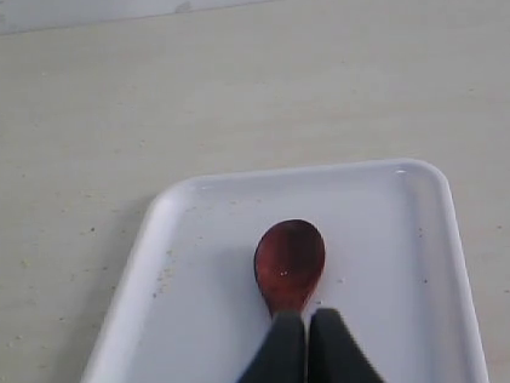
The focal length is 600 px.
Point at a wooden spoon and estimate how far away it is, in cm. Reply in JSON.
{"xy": [291, 262], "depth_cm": 33.4}
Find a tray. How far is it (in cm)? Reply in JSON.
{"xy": [167, 327], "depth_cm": 33.2}
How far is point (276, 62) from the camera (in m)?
0.55
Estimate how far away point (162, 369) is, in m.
0.31
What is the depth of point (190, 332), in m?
0.33
